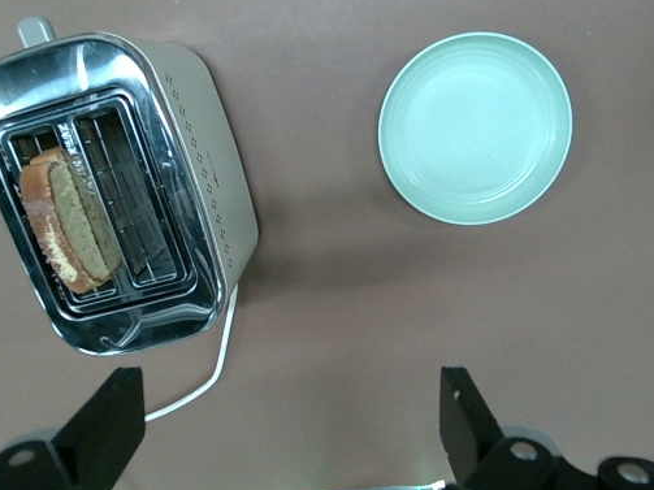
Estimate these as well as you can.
Distance from the claw tips to the pale green plate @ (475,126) is estimated at 43.0 cm.
Distance from the claw tips to the toaster is estimated at 28.0 cm.
